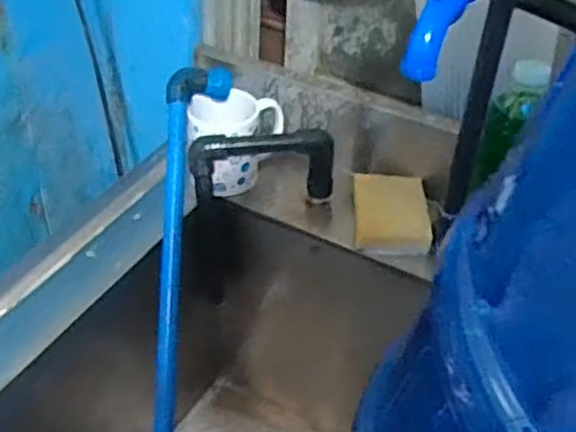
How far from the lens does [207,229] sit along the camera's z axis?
0.82 meters

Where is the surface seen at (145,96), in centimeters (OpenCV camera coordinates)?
(-19.9, -16.6, 100.7)

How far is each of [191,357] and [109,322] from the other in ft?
0.46

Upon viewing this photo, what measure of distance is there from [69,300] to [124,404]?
0.30 m

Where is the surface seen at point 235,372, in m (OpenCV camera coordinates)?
(-0.075, 0.221, 1.034)

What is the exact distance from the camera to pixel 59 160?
96.6 centimetres

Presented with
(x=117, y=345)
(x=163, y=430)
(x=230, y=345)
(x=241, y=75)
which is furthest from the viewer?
(x=230, y=345)

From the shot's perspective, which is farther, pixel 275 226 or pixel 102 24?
pixel 102 24

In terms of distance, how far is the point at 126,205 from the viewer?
0.80m

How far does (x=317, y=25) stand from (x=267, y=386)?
1.641 ft

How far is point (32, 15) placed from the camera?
2.775 feet

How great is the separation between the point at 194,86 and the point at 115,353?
0.38 meters

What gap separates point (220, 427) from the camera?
98.2 centimetres

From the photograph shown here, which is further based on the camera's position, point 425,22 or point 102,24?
point 102,24

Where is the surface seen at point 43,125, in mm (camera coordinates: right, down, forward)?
(-312, -116, 918)

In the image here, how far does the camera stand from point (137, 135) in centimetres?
104.1

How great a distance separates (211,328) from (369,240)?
1.201 ft

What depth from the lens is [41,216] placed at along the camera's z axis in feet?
3.22

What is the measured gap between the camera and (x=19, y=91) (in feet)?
2.83

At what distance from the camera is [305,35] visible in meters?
0.94

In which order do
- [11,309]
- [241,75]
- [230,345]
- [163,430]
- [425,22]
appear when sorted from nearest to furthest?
[425,22] < [11,309] < [163,430] < [241,75] < [230,345]

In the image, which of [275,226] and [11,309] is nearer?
[11,309]

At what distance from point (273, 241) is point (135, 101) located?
0.33 metres
